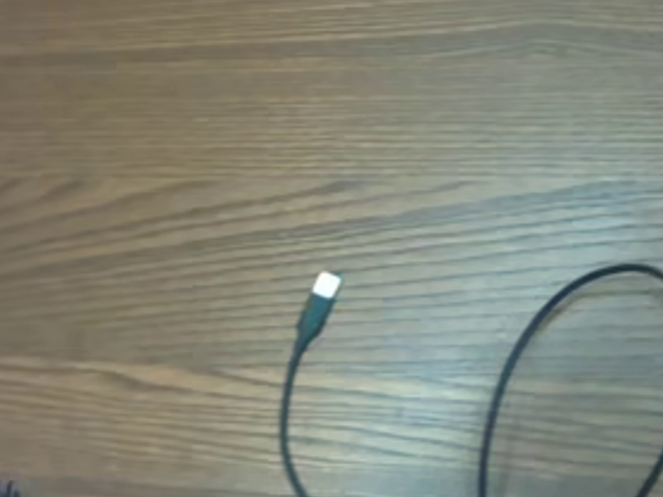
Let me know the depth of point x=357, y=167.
Approximately 487 millimetres.
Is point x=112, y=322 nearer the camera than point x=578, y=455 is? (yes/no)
No.
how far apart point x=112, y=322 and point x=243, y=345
Just about 90 millimetres.
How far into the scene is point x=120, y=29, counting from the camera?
Depth: 544 millimetres.
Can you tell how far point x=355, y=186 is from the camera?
I'd say 486 millimetres.
